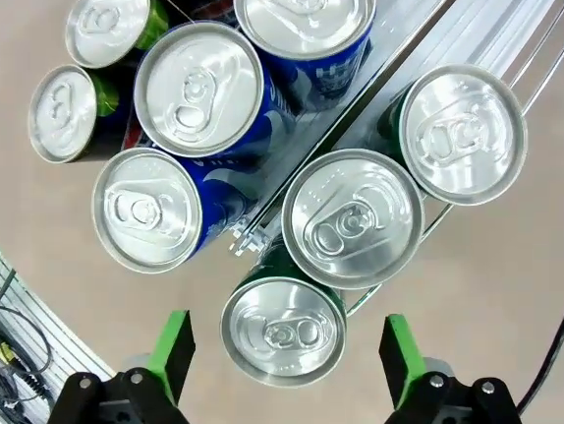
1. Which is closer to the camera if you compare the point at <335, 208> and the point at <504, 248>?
the point at <335, 208>
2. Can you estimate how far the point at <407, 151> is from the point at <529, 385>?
about 32.5cm
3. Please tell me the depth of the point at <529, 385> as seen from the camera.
about 26.8cm
